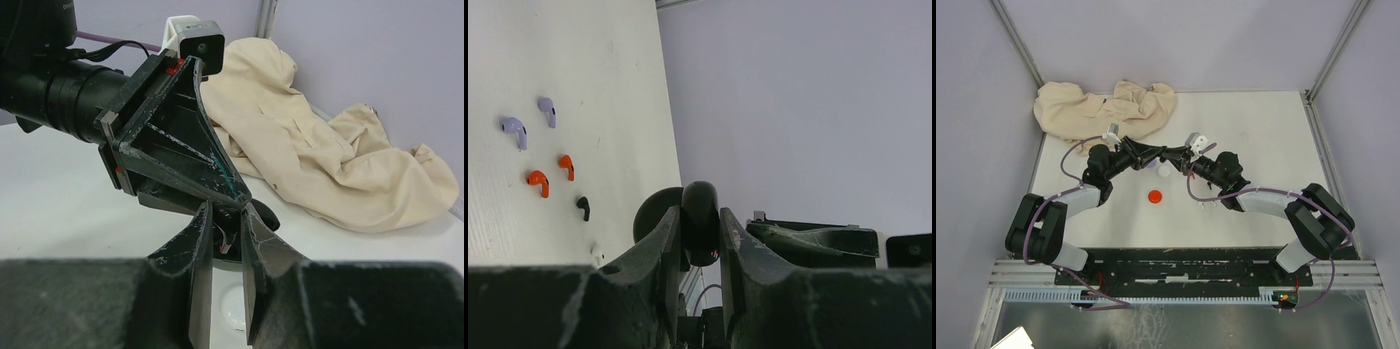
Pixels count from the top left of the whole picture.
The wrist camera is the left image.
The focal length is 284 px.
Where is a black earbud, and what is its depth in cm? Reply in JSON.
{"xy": [231, 233], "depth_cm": 17.5}
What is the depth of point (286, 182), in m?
0.440
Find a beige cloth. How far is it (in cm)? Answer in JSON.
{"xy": [340, 167], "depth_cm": 46.1}
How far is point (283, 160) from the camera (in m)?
0.467
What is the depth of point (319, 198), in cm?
43.0
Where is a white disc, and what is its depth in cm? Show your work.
Position in the image: (236, 312)
Edge pixels: (232, 287), (233, 327)
Apparent span = sqrt((233 - 232)**2 + (327 - 287)**2) = 40 px
True span ~ 4.3 cm
Depth = focal length * true span / apparent span = 284 * 4.3 / 40 = 30.5 cm
